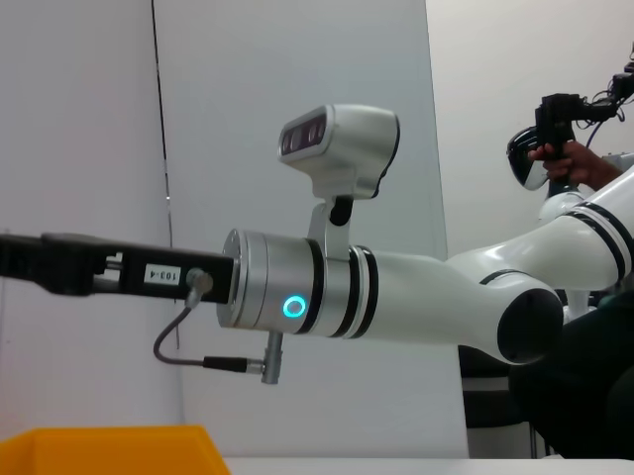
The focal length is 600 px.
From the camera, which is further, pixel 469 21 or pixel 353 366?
pixel 469 21

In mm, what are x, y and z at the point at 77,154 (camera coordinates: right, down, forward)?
(-268, -98, 700)

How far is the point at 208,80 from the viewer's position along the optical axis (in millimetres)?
876

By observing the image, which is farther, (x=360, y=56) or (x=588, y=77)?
(x=588, y=77)

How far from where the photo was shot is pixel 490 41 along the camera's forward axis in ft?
8.333

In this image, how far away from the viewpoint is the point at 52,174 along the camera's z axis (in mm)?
656

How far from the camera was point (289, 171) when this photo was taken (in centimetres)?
83.9

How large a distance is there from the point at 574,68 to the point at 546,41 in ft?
0.524

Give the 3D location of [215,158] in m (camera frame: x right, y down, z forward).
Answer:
(-0.137, -0.117, 0.869)

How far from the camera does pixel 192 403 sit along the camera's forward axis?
0.869 metres

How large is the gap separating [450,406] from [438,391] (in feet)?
0.076

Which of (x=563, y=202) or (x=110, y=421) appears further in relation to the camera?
(x=563, y=202)

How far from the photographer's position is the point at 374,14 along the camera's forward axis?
81.6 centimetres

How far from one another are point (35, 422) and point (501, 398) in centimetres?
206.2

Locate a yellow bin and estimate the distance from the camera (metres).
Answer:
(110, 450), 0.561 metres

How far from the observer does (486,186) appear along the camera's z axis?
2612mm

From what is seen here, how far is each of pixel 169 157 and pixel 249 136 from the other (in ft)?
0.411

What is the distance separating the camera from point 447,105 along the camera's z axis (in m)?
2.597
